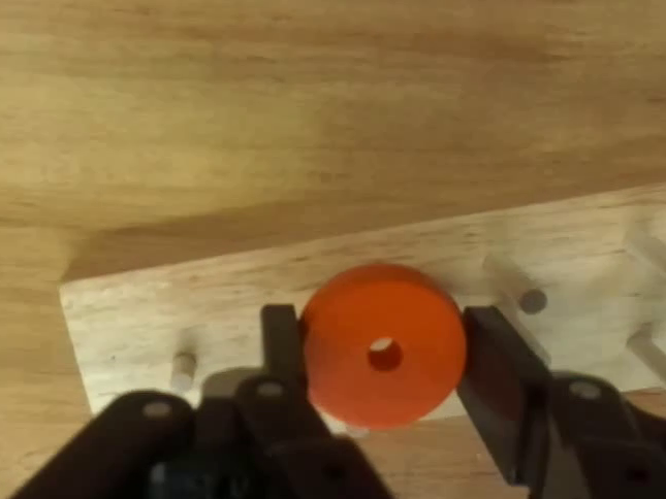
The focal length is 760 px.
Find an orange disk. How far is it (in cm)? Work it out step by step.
Pixel: (368, 314)
Edge pixels: (380, 263), (391, 428)
Span in pixels = √((391 − 380)² + (428 − 263)²) = 165 px
True span ≈ 3.5 cm
Distance = focal length × true span / span in pixels = 760 × 3.5 / 165 = 16.1 cm
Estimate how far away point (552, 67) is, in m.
0.179
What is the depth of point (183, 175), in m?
0.188
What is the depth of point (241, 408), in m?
0.121
